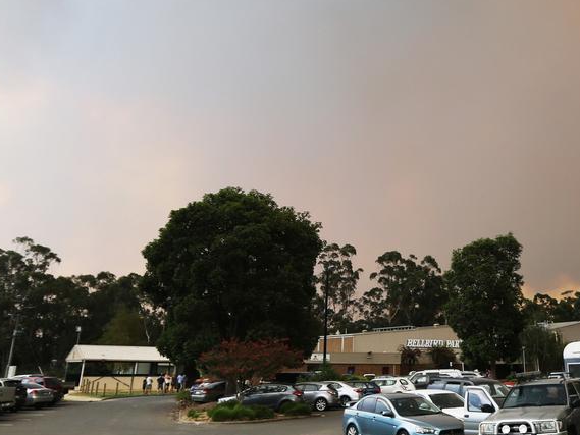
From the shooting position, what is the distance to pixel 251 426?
2522 cm

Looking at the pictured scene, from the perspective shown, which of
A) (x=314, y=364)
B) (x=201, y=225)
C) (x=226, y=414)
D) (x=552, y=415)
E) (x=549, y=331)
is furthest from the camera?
(x=314, y=364)

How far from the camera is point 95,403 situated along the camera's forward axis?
42.1 meters

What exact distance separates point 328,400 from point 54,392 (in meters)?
17.2

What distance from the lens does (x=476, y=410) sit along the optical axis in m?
16.8

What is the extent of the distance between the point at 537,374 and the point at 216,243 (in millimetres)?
22443

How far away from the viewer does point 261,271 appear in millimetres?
40954

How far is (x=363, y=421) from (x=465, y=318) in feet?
106

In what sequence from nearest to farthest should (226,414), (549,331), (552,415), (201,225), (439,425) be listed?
(552,415) < (439,425) < (226,414) < (201,225) < (549,331)

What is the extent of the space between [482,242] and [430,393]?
3141cm

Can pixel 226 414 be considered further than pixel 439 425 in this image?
Yes

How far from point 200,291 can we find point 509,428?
3073 cm

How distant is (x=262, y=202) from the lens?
44093 millimetres

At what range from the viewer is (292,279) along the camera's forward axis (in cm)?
4100

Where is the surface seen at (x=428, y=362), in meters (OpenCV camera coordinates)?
(15.31, 15.74, 66.63)

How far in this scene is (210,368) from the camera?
3365 cm

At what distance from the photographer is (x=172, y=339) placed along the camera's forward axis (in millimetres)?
41469

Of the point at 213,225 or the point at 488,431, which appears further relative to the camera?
the point at 213,225

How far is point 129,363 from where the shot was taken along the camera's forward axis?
6920 centimetres

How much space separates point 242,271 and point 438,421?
1031 inches

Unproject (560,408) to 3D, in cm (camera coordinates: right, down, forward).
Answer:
(560, 397, 1221)

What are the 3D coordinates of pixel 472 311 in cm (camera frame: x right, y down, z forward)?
(1422, 729, 4658)
